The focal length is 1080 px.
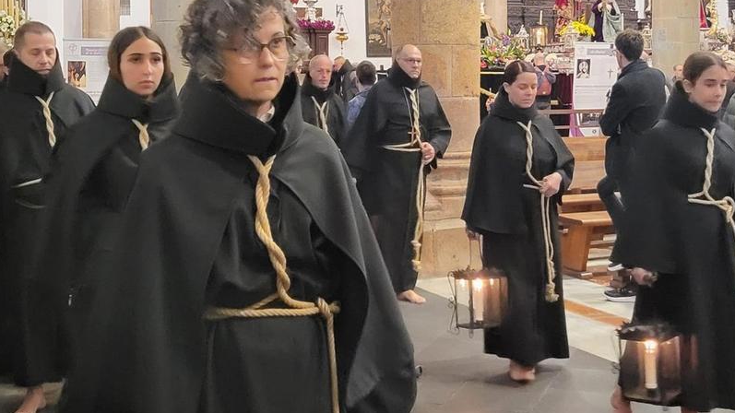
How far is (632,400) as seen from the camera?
4677mm

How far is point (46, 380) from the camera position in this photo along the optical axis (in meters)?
4.94

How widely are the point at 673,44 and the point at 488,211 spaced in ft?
25.6

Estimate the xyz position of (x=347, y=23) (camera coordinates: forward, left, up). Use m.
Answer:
(24.49, 0.46, 4.18)

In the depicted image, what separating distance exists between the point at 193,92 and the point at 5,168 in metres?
3.08

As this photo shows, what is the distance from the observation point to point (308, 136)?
8.18ft

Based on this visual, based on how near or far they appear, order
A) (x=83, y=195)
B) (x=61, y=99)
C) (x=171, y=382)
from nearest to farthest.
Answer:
1. (x=171, y=382)
2. (x=83, y=195)
3. (x=61, y=99)

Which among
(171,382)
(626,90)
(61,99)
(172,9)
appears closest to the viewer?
(171,382)

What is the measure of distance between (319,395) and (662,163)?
2.67 m

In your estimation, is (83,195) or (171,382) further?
(83,195)

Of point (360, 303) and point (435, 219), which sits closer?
point (360, 303)

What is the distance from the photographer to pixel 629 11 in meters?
29.2

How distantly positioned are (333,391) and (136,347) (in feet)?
1.55

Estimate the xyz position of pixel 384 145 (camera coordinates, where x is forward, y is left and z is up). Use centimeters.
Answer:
(789, -12, 45)

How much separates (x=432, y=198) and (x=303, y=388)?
7.04 metres

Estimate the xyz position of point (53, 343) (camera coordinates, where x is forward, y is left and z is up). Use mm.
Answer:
(4759, 1391, -608)

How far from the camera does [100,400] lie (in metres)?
2.26

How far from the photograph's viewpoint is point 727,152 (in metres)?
4.66

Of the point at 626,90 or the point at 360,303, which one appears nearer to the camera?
the point at 360,303

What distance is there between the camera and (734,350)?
179 inches

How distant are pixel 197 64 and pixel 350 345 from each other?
727 millimetres

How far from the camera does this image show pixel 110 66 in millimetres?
4309

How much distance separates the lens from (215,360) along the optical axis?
7.70 ft
